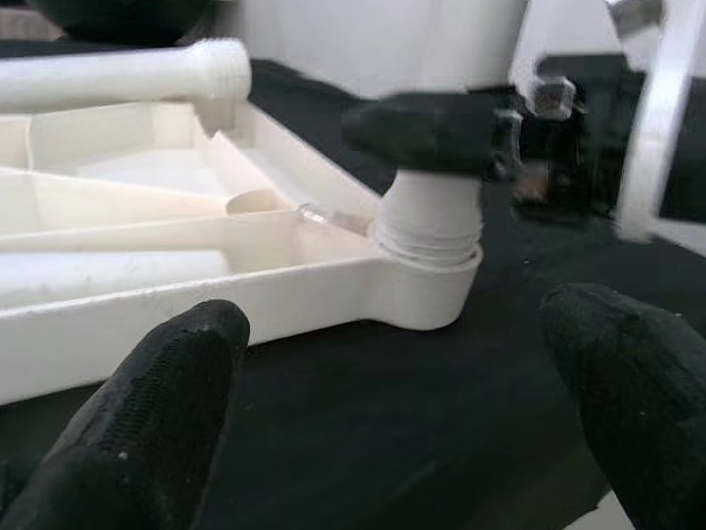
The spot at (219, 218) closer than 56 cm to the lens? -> yes
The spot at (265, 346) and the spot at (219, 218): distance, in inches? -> ~2.5 in
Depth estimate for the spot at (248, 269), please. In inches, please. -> I'd estimate 9.4 in.
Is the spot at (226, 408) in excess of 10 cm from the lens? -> no
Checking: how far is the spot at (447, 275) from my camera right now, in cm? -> Estimated at 21.7 cm.
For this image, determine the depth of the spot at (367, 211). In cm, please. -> Maybe 28.6 cm.
